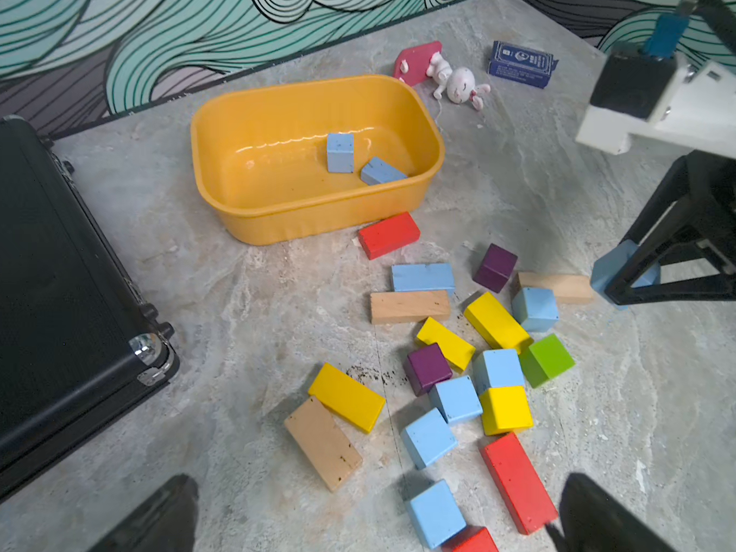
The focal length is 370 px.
**If you crop this photo a little at a time from the top edge, which of the blue brick near (455, 397) or the blue cube near (433, 508) gets cut off first? Answer in JSON.**
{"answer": "the blue brick"}

**Which direction, right or left, would you tug the black case near (10, 320) to get it nearer the middle of the image? Answer in JSON.**
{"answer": "right"}

